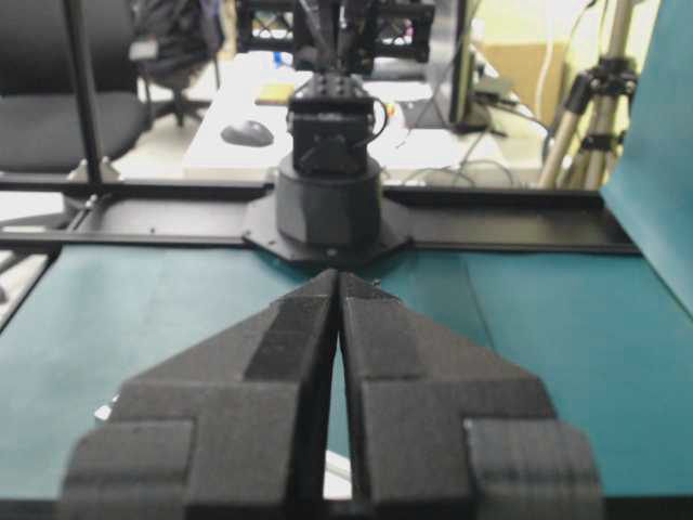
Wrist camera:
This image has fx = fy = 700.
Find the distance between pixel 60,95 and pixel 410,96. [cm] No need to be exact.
136 cm
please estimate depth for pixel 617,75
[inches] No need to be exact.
43 in
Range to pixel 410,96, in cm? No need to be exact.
166 cm
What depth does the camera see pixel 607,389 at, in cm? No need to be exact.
61 cm
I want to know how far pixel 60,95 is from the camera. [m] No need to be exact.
2.39 m
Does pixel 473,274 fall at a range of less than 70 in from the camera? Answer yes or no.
yes
